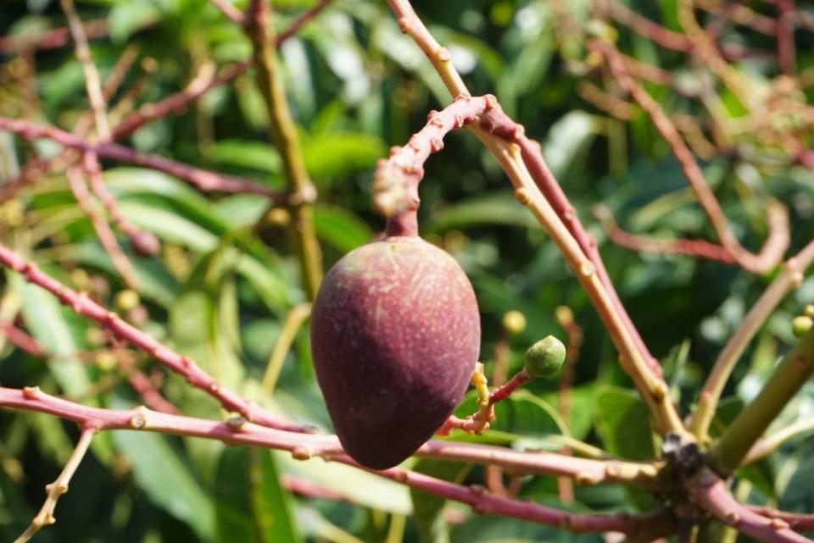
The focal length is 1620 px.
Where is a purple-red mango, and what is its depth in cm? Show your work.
Location: (393, 346)
Opposite edges: (377, 468), (408, 236)
Apparent size = sqrt((408 - 377)**2 + (468 - 236)**2) = 234 px
Physical size ~ 4.9 cm
Distance from the camera = focal length * physical size / apparent size = 1620 * 4.9 / 234 = 33.9 cm
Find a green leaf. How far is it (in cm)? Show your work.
Location: (352, 483)
Opposite edges: (275, 456), (411, 506)
Apparent size = sqrt((411 - 275)**2 + (506 - 456)**2) = 145 px
Physical size ~ 4.9 cm
Distance from the camera = focal length * physical size / apparent size = 1620 * 4.9 / 145 = 54.7 cm
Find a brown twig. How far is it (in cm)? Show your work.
Location: (699, 182)
Opposite edges: (593, 41), (776, 265)
Apparent size = sqrt((776 - 593)**2 + (265 - 41)**2) = 289 px
Physical size ~ 10.5 cm
Distance from the camera = focal length * physical size / apparent size = 1620 * 10.5 / 289 = 58.9 cm
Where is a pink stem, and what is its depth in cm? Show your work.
Location: (529, 507)
Opposite edges: (336, 459), (671, 530)
Apparent size = sqrt((671 - 336)**2 + (530 - 459)**2) = 342 px
Physical size ~ 8.5 cm
Distance from the camera = focal length * physical size / apparent size = 1620 * 8.5 / 342 = 40.3 cm
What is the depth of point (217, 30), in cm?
75.1
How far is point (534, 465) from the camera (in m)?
0.385
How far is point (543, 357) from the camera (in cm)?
34.9
